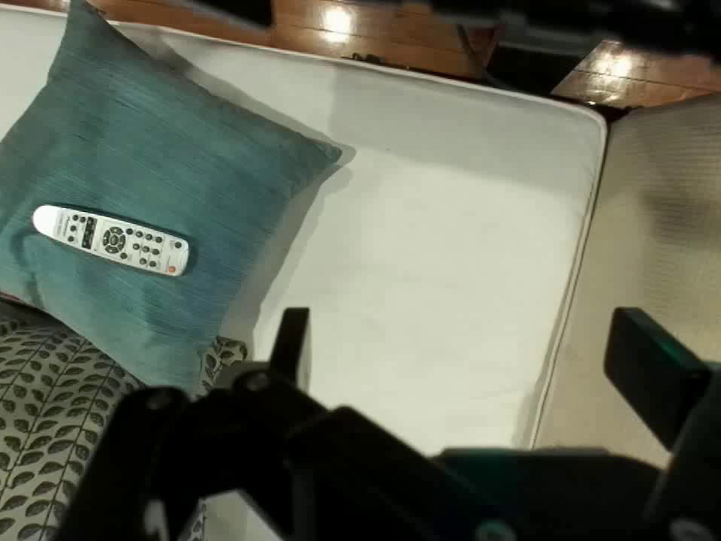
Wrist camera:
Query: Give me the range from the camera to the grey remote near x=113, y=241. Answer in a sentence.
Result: Judging by eye, the grey remote near x=113, y=241 is 59.6 centimetres from the camera.
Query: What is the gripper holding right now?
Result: Nothing, it's empty.
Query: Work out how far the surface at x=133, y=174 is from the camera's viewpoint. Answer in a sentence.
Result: Along the camera's viewing axis, the surface at x=133, y=174 is 61.1 centimetres out.
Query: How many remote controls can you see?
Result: There is one remote control.
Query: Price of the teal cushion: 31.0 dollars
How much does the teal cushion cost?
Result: The teal cushion costs 31.0 dollars.
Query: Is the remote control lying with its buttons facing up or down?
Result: It is lying with its buttons facing up.
